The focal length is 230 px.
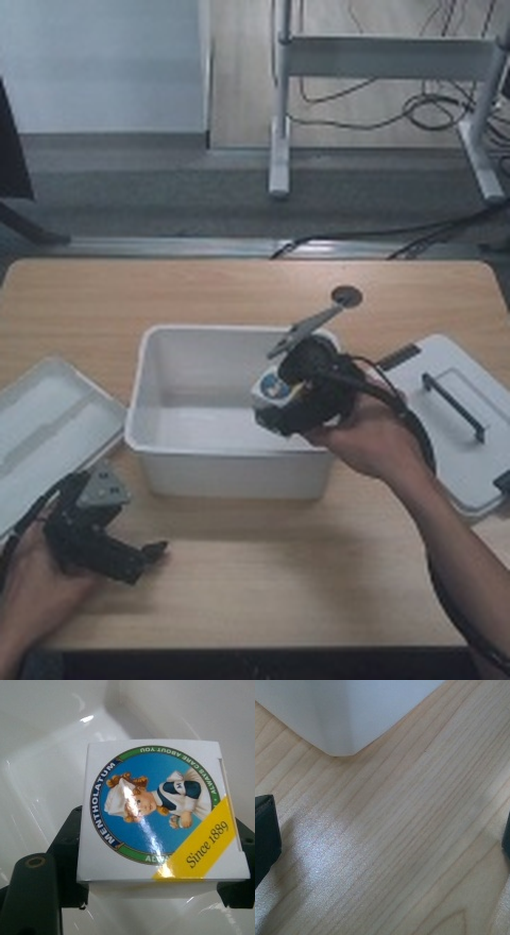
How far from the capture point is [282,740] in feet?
0.38

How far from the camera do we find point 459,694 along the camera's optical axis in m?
0.13

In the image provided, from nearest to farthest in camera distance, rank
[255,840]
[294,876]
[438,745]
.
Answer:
[255,840] < [294,876] < [438,745]

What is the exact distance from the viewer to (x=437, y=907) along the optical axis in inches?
3.52

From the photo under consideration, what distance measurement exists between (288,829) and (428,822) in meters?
0.06

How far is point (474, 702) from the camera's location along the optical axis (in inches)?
5.15

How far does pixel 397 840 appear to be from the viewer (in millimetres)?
99

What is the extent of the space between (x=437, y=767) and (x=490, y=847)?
0.144 ft

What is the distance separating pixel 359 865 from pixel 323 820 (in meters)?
0.03

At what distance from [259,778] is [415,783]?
0.07 metres

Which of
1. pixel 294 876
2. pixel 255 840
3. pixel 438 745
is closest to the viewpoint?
pixel 255 840

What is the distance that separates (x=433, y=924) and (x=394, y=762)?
7.3 centimetres

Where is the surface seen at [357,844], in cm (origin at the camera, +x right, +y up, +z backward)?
(-1.1, -1.6, -9.8)

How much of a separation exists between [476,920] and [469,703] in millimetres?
111

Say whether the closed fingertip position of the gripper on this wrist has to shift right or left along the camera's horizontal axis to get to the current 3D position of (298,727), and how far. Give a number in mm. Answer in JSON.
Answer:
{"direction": "left", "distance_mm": 36}

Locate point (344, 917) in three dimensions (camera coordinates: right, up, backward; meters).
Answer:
(-0.014, -0.042, -0.087)

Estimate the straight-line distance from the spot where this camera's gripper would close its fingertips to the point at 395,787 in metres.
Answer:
0.006

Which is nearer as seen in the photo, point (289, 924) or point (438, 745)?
point (289, 924)

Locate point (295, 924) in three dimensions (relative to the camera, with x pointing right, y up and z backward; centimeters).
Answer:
(-3.3, -4.4, -8.5)

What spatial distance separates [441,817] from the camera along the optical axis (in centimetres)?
10.4

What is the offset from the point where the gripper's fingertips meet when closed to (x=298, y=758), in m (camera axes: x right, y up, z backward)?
(-0.043, 0.020, -0.005)

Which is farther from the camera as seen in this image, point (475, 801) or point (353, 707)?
point (475, 801)

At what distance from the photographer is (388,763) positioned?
4.47 inches

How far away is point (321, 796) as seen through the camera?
10.6 centimetres

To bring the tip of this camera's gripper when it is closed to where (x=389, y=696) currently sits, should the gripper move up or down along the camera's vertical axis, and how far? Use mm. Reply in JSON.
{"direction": "up", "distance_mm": 37}

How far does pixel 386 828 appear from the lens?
0.10m

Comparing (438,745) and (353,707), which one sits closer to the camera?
(353,707)
